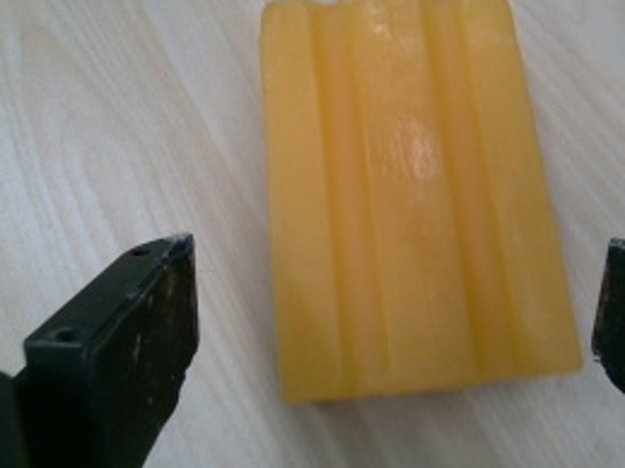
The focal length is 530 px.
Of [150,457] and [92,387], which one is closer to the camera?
[92,387]

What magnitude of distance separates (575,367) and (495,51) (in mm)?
84

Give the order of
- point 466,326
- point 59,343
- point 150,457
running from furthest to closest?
point 150,457 → point 466,326 → point 59,343

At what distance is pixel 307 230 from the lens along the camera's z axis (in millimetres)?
131

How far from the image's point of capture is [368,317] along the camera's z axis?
127 millimetres

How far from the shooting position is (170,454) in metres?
0.150

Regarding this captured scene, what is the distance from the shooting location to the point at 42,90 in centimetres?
17.7

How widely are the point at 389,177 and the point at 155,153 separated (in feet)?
0.261

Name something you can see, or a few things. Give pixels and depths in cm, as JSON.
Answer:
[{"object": "block", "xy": [413, 189], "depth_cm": 13.2}]

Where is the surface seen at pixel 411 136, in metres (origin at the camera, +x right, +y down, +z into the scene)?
(0.026, -0.025, 0.135)

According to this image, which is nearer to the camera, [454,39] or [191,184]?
[454,39]

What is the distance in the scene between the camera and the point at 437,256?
12.8 centimetres

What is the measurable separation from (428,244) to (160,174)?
8.9cm

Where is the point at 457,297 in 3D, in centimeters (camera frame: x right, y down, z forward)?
(3.5, 1.6, 12.6)

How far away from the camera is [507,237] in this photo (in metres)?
0.128

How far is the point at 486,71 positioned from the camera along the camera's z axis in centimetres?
13.7

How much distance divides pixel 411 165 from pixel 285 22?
2.06 inches

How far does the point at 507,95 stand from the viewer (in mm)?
136
